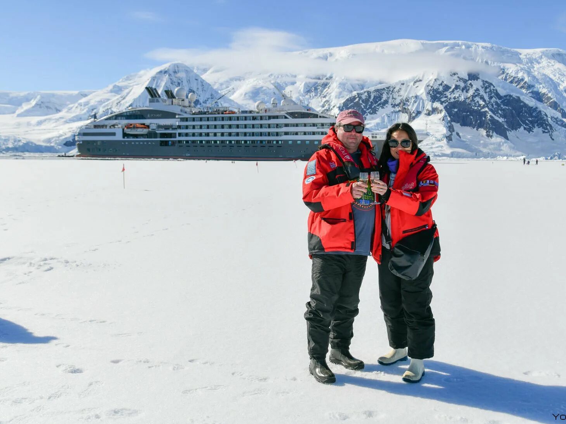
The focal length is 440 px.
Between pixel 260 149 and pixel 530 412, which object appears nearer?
pixel 530 412

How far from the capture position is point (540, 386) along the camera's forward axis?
317cm

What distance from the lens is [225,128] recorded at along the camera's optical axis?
7472 centimetres

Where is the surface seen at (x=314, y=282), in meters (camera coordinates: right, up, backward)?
(0.25, -0.54, -3.39)

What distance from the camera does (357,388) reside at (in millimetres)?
3188

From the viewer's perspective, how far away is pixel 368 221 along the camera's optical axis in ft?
10.9

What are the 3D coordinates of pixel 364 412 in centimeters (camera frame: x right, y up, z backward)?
(53, -130, -285)

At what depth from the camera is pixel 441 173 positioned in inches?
1550

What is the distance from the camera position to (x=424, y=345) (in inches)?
130

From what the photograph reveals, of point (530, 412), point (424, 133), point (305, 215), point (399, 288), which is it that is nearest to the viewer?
point (530, 412)

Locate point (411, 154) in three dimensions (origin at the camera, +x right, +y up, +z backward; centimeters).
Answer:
(95, 42, -325)

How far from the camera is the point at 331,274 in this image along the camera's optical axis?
3325 millimetres

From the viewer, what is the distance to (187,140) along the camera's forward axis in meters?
75.9

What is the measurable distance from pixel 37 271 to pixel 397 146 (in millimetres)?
5321

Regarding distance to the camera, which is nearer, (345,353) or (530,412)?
(530,412)

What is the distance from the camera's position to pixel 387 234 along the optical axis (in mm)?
3320

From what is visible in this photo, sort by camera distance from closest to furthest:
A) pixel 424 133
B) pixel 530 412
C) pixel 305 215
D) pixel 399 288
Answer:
pixel 530 412 → pixel 399 288 → pixel 305 215 → pixel 424 133

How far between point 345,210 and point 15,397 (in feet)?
8.31

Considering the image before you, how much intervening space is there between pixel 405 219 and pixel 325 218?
58 centimetres

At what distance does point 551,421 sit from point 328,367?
1.47 m

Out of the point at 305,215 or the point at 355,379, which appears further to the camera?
the point at 305,215

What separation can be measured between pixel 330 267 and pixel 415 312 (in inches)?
28.6

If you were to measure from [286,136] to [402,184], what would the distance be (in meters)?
68.2
